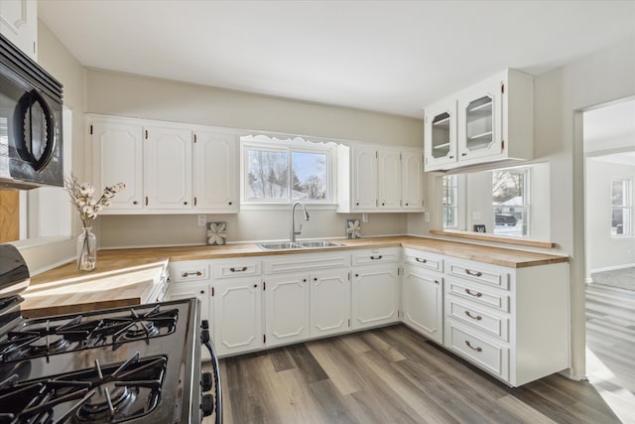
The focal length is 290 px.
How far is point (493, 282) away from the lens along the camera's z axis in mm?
2078

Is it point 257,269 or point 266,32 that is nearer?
point 266,32

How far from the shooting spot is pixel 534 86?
2.40m

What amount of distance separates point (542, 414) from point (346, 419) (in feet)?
3.90

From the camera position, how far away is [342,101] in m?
3.04

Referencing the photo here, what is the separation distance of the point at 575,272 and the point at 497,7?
1899 mm

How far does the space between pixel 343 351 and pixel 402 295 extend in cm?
89

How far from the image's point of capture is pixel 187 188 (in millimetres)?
2527

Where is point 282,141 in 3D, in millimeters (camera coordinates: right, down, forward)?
(-389, -777, 3182)

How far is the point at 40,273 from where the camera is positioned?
1.69 meters

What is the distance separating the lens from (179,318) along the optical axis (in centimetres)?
99

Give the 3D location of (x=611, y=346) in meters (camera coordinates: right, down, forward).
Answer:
(2.60, 1.18, 2.55)

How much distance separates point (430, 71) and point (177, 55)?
6.48ft

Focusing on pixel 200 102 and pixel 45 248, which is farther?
pixel 200 102

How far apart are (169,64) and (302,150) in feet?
4.92

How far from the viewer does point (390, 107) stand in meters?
3.21

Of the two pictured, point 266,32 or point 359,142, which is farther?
point 359,142

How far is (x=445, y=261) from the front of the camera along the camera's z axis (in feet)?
8.13

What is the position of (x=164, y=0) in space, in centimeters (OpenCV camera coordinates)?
(-84, -115, 157)

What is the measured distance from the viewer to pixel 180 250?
97.9 inches

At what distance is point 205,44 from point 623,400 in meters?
3.62

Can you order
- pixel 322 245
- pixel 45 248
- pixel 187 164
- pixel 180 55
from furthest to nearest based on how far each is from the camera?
pixel 322 245
pixel 187 164
pixel 180 55
pixel 45 248

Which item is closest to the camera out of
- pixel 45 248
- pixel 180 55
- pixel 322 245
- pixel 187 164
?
pixel 45 248
